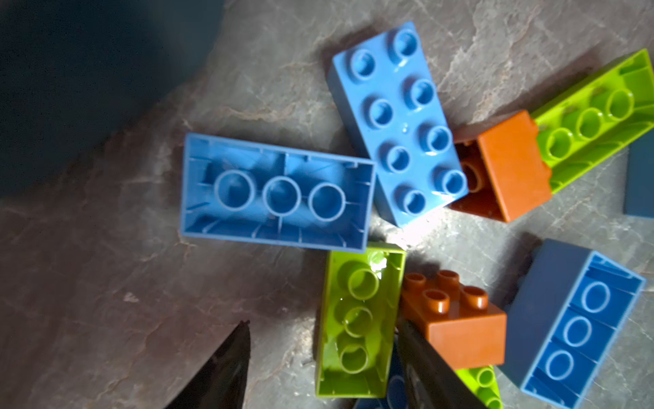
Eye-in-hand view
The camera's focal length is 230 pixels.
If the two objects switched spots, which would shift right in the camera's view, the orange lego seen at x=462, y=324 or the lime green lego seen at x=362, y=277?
the lime green lego
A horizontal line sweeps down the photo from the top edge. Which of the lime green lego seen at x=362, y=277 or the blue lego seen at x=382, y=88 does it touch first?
the blue lego
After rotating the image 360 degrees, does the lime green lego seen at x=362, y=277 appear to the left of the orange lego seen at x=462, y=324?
yes
